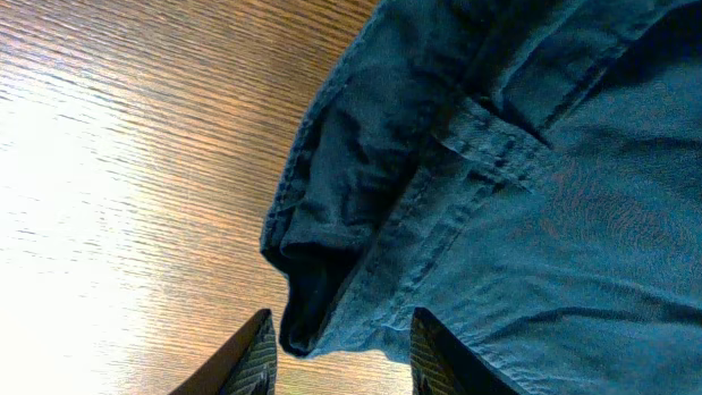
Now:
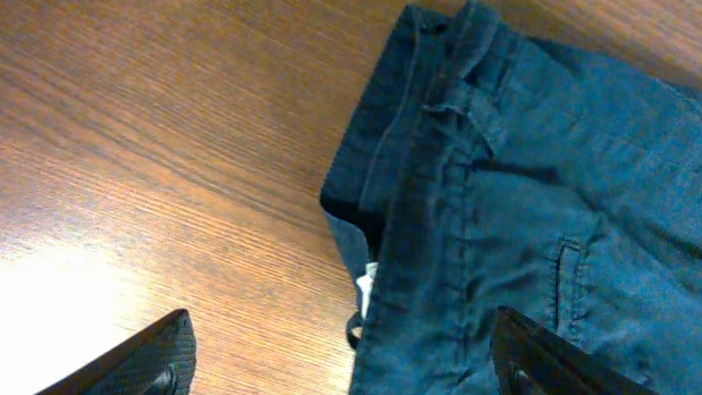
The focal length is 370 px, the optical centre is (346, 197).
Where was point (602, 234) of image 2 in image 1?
out of view
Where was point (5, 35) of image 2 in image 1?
out of view
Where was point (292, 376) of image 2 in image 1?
[188, 179]
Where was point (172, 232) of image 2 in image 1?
out of view
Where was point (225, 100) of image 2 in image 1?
out of view
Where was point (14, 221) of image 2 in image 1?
out of view
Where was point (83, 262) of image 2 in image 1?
out of view
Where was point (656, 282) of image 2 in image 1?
out of view
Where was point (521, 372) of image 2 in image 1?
on the gripper
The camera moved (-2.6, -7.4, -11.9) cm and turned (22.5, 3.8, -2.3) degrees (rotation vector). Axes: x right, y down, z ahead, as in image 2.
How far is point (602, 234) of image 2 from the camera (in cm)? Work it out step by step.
Same point in image 1: out of view, so can't triangulate
Estimated depth ≈ 23.4 cm
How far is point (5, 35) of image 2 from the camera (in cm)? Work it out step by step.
Same point in image 1: out of view, so can't triangulate
Estimated depth ≈ 18.6 cm
